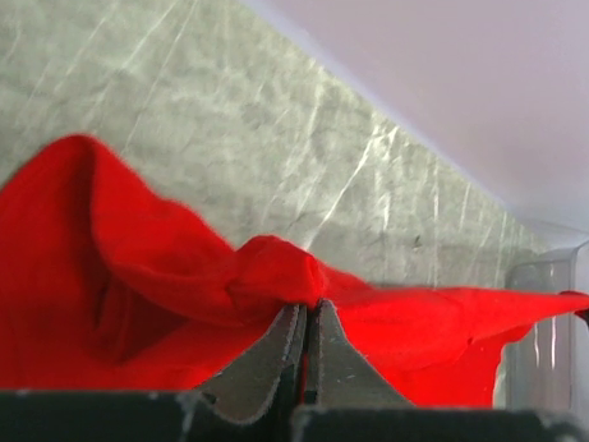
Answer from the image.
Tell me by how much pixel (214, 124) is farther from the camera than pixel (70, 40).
6 cm.
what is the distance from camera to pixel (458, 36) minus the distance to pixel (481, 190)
-29 cm.
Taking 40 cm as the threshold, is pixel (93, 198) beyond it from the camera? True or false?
False.
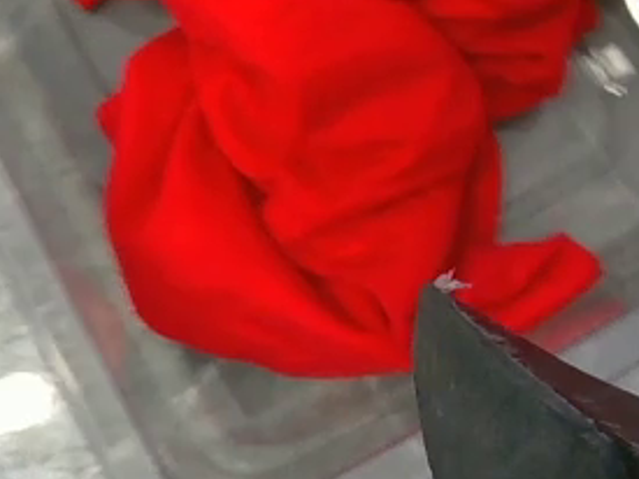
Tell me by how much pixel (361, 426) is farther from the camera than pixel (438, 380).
24 cm.
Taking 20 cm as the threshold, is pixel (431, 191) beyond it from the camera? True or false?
True.
